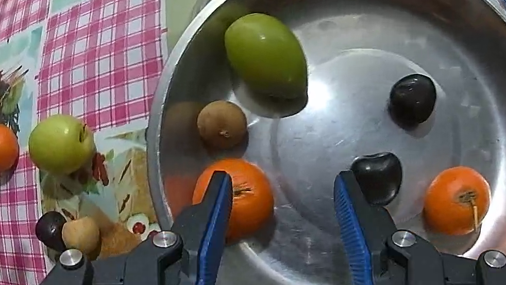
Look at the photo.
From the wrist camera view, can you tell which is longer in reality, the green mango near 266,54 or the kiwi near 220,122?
green mango

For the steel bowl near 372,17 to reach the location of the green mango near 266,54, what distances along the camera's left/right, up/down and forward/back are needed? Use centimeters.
left: 6.8, down: 3.1, back: 3.6

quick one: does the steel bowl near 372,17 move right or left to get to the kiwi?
left

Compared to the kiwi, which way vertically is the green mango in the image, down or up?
up

